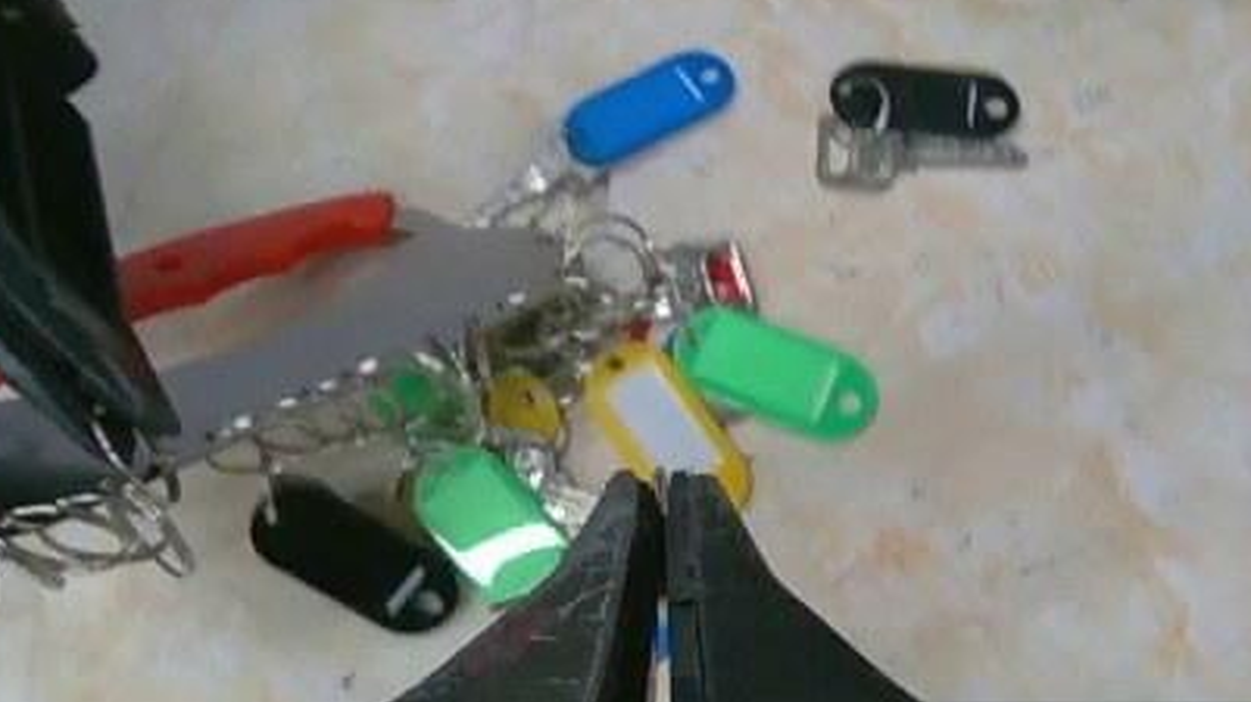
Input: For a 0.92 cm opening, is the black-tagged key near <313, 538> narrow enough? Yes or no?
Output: No.
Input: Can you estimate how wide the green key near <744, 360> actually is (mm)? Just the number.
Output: 22
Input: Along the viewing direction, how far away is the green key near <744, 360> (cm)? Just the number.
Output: 28.8
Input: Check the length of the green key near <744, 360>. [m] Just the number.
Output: 0.049
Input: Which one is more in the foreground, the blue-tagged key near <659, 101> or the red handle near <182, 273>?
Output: red handle
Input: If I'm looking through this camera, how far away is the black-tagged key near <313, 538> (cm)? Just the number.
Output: 27.7
